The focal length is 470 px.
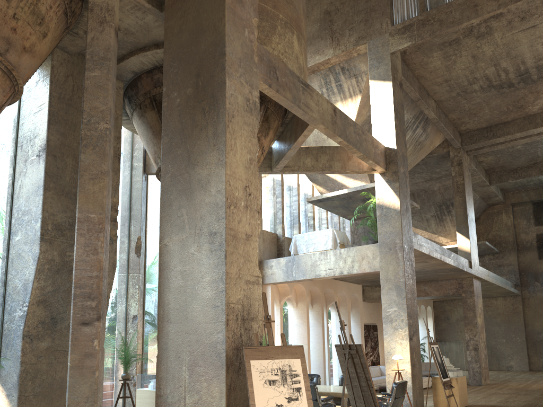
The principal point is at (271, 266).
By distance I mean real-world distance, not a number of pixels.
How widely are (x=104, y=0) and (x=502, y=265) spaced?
23946 mm

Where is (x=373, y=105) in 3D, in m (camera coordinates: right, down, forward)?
(2.60, -4.11, 11.91)

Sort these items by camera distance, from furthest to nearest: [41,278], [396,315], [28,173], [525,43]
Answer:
[525,43] → [396,315] → [28,173] → [41,278]

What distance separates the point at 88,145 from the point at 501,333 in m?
24.1

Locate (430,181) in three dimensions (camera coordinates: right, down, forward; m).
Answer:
(7.29, -3.90, 21.40)

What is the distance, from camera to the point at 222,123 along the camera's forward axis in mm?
5250

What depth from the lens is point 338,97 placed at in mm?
13665

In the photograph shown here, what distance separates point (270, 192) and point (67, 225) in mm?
45789

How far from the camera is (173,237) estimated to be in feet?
18.1

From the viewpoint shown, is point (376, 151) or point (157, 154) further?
point (376, 151)

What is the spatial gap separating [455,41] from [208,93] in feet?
31.7

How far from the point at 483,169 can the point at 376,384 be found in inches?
471

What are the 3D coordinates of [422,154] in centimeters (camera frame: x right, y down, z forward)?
(565, -420, 1745)

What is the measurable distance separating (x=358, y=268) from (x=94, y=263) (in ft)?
26.0

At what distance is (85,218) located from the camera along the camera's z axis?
542 cm

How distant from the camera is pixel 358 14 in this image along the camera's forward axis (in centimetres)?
1251

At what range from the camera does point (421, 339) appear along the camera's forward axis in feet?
80.9

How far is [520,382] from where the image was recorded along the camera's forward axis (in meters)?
17.5

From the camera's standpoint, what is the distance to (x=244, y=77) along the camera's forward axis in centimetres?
559

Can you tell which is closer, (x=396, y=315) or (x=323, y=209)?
(x=396, y=315)

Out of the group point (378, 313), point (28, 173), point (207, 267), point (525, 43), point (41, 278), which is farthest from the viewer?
point (378, 313)

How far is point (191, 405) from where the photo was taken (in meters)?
4.99
